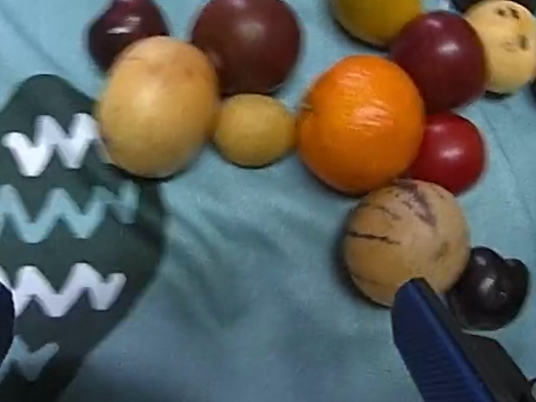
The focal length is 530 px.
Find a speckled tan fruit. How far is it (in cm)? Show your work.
Pixel: (255, 130)
Endpoints: (248, 167), (263, 95)
Size in the image = sqrt((263 - 248)^2 + (167 - 95)^2) = 74 px
True size: about 2.5 cm
Distance = focal length * true size / size in the image = 530 * 2.5 / 74 = 17.9 cm
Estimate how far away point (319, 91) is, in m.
0.166
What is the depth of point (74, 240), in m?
0.173
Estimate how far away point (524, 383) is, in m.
0.071
